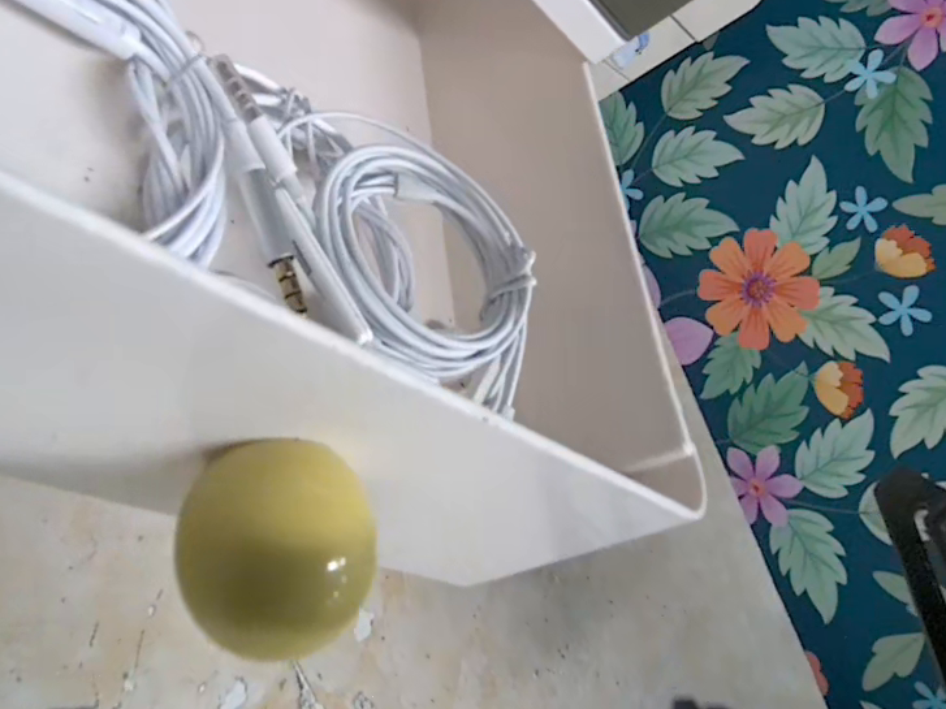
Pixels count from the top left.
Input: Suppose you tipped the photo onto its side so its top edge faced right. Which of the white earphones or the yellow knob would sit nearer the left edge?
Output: the yellow knob
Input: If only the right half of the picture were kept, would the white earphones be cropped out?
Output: yes
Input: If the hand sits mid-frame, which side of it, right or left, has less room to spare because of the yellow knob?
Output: left
